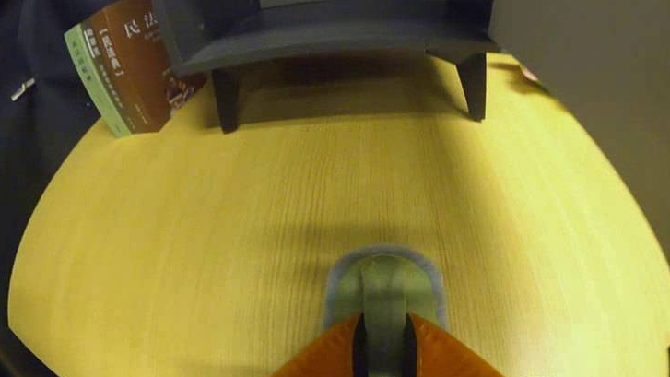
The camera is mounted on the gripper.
The photo places the wooden table at x=204, y=220 at a depth of 11.8 inches.
Comparing the small grey cabinet at x=334, y=36 and pixel x=180, y=309, the smaller distance from the camera belongs to pixel x=180, y=309.
Of pixel x=585, y=277 and pixel x=535, y=117, the lower depth value goes to pixel x=585, y=277.
Measured from the camera, pixel x=548, y=212 is 9.7 inches away.
Depth comparison of pixel x=257, y=56 and pixel x=221, y=281: the farther is pixel x=257, y=56.
The estimated distance from the small grey cabinet at x=334, y=36 to pixel x=257, y=56 is 3.3 inches.
Pixel x=194, y=369 has a depth from the camera of 7.7 inches.
